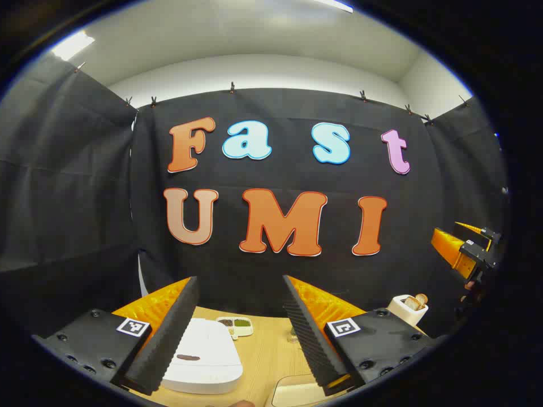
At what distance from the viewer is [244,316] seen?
0.71 m

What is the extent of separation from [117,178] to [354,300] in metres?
1.45

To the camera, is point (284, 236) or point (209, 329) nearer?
point (209, 329)

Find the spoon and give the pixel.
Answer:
(421, 299)

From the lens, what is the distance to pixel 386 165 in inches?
28.18

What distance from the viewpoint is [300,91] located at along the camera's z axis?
2.666 ft

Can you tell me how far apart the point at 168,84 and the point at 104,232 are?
128.3 cm

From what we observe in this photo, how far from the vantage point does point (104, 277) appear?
1.715 feet

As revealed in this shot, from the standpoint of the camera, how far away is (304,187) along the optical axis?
0.75 metres

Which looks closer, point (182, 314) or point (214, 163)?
point (182, 314)

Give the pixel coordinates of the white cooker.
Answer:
(206, 359)

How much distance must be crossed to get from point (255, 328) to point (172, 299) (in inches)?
29.23

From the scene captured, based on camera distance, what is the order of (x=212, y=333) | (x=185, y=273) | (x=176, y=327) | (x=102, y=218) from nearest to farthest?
(x=176, y=327) → (x=212, y=333) → (x=102, y=218) → (x=185, y=273)

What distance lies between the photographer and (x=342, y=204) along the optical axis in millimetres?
724

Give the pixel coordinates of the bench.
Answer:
(271, 350)

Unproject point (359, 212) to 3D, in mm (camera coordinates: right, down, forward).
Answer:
(380, 40, 712)

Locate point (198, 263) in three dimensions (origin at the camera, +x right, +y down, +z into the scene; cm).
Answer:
(-35.4, 34.8, 80.8)

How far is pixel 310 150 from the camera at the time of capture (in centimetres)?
76.7

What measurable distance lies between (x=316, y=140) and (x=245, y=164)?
0.35 metres

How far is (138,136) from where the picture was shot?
34.72 inches
